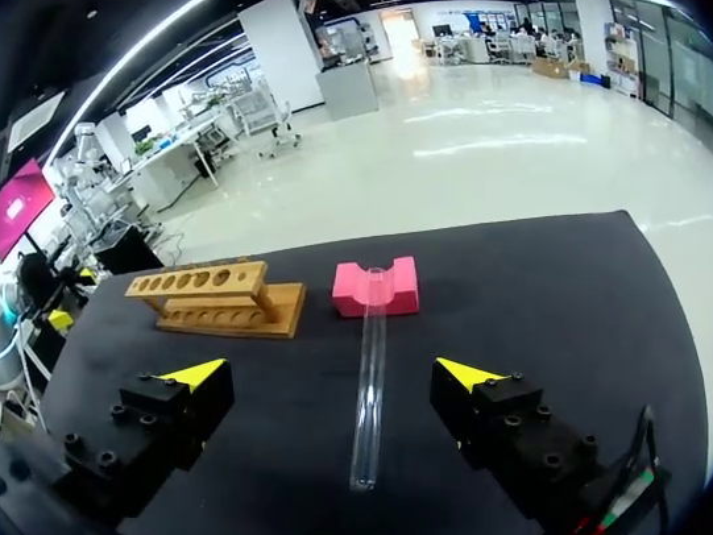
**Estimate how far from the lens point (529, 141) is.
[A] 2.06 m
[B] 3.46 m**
A

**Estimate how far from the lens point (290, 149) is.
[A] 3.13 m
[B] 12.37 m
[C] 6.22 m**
A

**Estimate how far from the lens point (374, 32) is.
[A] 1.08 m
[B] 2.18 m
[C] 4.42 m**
C

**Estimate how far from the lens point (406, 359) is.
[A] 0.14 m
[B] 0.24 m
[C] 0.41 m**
B

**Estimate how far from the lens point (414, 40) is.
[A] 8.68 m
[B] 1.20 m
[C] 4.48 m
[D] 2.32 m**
C

